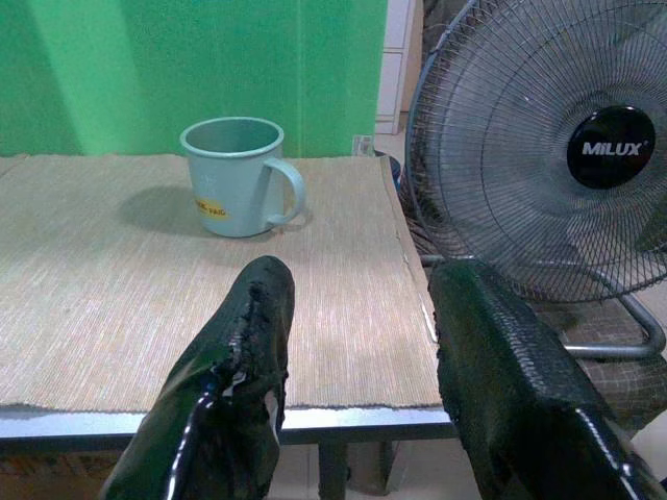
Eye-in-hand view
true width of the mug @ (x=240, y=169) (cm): 8.0
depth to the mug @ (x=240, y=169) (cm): 31.4
